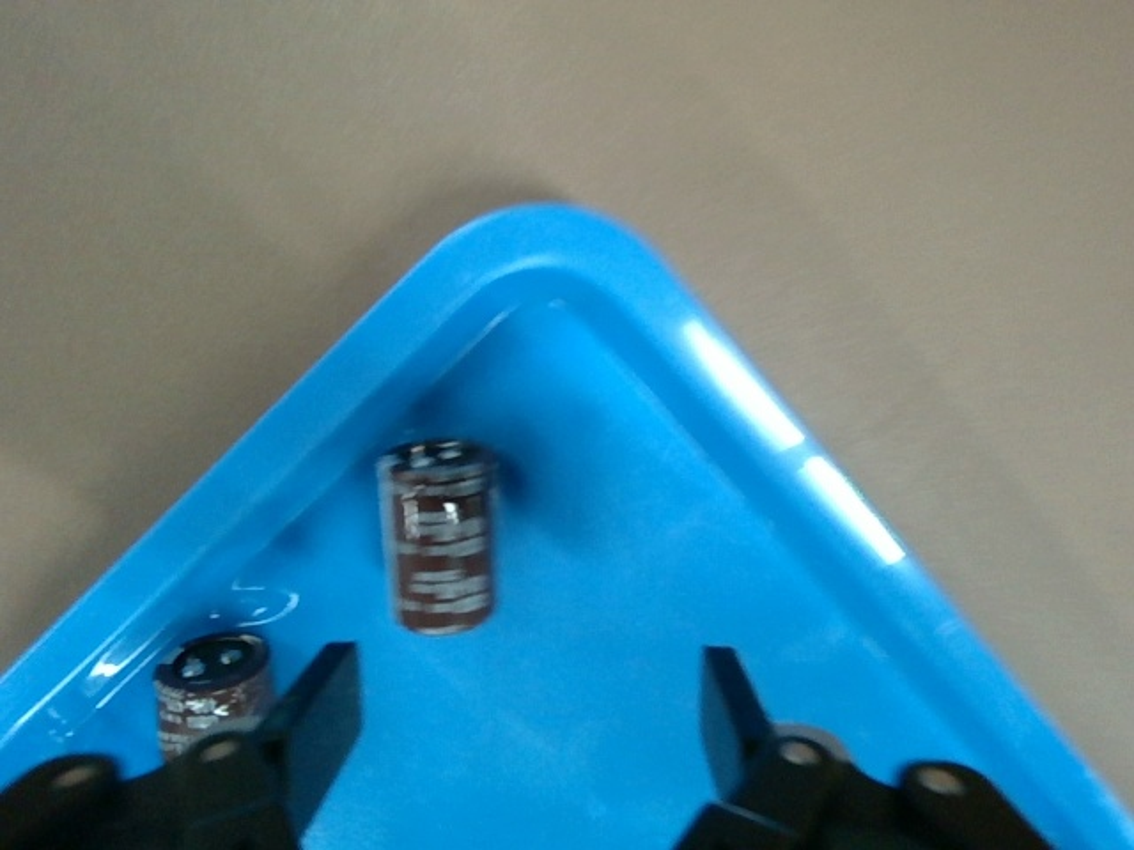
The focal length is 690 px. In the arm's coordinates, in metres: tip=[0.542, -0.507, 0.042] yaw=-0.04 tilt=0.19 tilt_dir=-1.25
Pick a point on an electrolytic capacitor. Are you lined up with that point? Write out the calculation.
Electrolytic capacitor: pixel (434, 482)
Spot straight below the gripper: (527, 602)
Offset right in the picture: about -0.020 m
Offset up in the picture: about 0.049 m
Picture right, in the arm's axes = (cos(yaw), sin(yaw)) = (cos(-0.04), sin(-0.04)) = (0.999, -0.040)
Picture up, in the arm's axes = (-sin(yaw), cos(yaw)) = (0.040, 0.999)
Move = offset right * picture right + offset up * picture up = -0.020 * (0.999, -0.040) + 0.049 * (0.040, 0.999) = (-0.018, 0.050) m
New position = tip + move = (0.542, -0.507) + (-0.018, 0.050) = (0.524, -0.457) m
Length of the move = sqrt((-0.018)^2 + 0.050^2) = 0.053 m
Lined up (within 0.02 m)? 0.053 >= 0.02, so no
